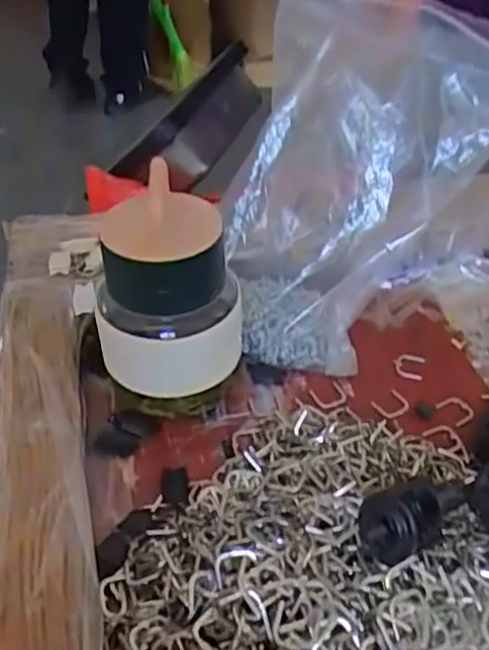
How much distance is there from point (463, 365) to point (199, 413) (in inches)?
6.61

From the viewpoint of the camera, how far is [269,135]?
0.41 m

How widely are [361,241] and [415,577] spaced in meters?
0.21

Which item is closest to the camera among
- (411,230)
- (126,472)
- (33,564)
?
(33,564)

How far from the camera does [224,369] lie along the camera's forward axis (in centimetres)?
37.2

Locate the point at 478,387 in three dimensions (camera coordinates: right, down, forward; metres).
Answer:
(0.141, 0.038, 0.412)

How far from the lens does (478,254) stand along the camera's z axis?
0.50m

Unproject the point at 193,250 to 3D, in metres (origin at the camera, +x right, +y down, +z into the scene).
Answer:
(-0.024, -0.035, 0.324)

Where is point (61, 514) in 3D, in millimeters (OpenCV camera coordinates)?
(-85, 88, 320)

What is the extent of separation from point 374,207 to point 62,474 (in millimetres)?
229

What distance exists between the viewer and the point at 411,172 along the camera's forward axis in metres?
0.42

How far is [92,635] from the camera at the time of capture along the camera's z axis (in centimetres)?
28.5

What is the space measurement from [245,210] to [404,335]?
0.13 metres

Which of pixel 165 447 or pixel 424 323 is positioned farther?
pixel 424 323

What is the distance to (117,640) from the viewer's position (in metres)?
0.29

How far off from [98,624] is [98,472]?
8.6cm

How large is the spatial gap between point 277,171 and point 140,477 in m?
0.20

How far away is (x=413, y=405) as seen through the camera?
1.312 ft

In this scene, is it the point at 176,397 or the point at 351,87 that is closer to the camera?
the point at 176,397

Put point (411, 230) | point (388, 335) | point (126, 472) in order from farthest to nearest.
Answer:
point (388, 335) > point (411, 230) > point (126, 472)

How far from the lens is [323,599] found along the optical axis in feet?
0.84

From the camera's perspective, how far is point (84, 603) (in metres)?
0.29
